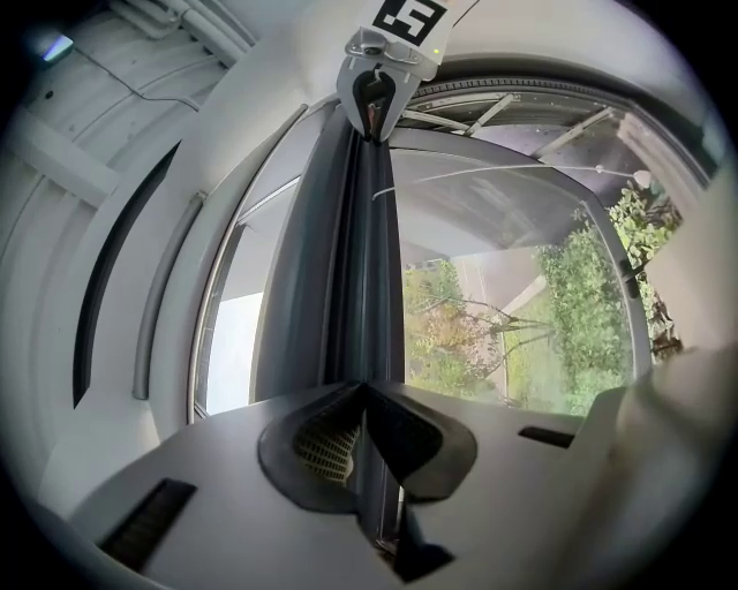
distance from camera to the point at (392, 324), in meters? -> 0.129
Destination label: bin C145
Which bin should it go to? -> It should go to bin C145.
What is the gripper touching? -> It seems to be closed around the end of a long dark bar or frame.
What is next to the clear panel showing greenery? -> The long dark bar
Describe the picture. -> A fisheye view shows a gripper at a long dark bar, with a second gripper-like device bearing a black and white marker at the far end and greenery seen through a clear panel.
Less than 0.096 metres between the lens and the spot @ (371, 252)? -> nope
